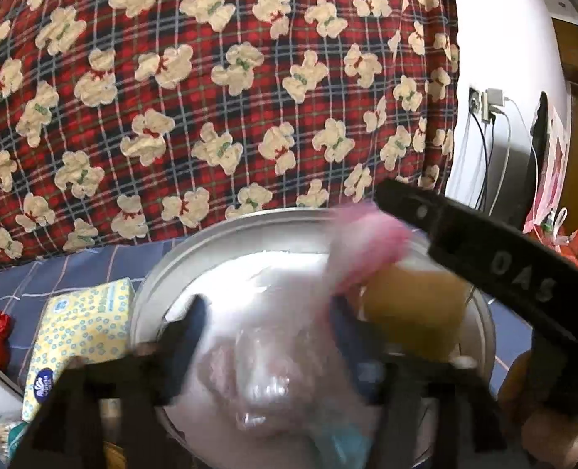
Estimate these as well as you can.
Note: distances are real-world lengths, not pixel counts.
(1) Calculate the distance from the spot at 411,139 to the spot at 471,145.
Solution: ~296 mm
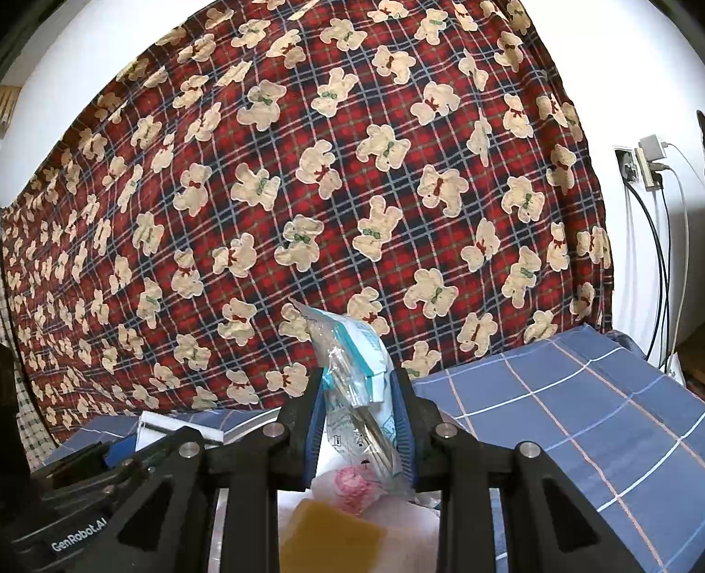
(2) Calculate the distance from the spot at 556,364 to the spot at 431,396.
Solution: ~186 mm
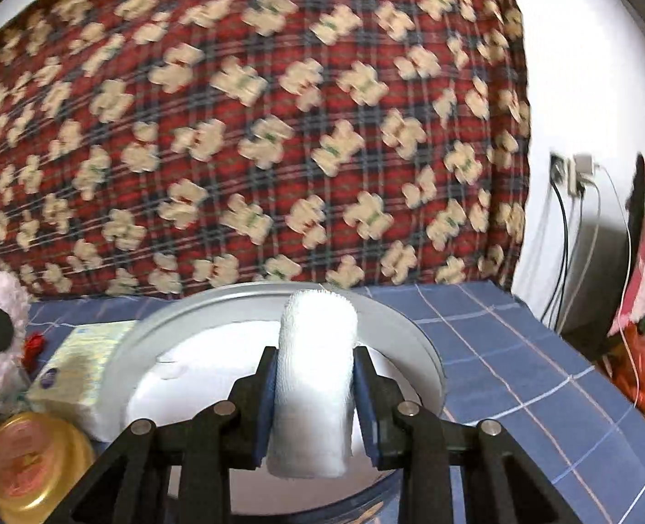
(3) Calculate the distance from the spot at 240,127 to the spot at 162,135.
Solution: ~115 mm
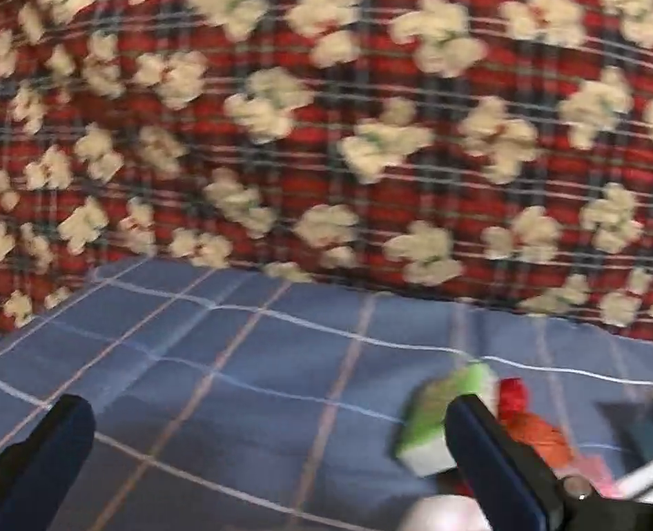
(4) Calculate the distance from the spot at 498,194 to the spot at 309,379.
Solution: ~233 mm
